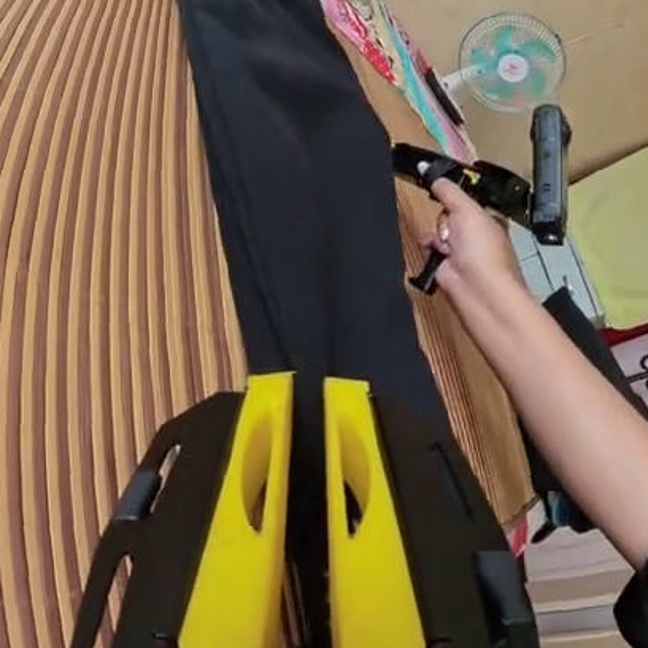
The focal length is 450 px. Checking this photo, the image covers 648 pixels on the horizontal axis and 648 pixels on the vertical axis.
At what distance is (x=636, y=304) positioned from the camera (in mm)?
2263

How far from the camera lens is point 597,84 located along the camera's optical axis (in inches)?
75.75

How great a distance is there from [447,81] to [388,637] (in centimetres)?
199.8

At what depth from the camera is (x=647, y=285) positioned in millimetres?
2230

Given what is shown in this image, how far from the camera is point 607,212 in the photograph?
239.7 cm

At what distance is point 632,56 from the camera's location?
1.75 m

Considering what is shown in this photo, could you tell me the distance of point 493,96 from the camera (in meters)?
1.64

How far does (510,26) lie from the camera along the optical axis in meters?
1.43

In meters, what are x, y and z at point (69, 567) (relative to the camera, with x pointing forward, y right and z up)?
(0.127, -0.090, -0.083)

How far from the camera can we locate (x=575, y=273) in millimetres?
2357

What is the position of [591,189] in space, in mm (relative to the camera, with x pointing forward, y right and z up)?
(2463, 1640, 872)

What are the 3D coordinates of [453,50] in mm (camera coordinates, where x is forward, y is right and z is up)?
(1748, 557, 1210)

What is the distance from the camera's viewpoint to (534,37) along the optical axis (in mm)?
1406
